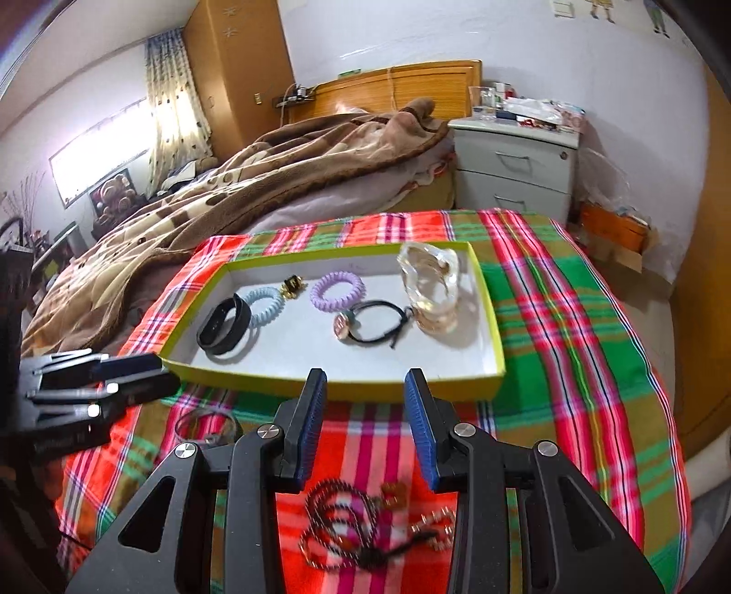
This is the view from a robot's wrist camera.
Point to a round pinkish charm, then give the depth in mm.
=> column 342, row 326, 223 millimeters
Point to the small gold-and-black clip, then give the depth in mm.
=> column 293, row 287, 279 millimeters
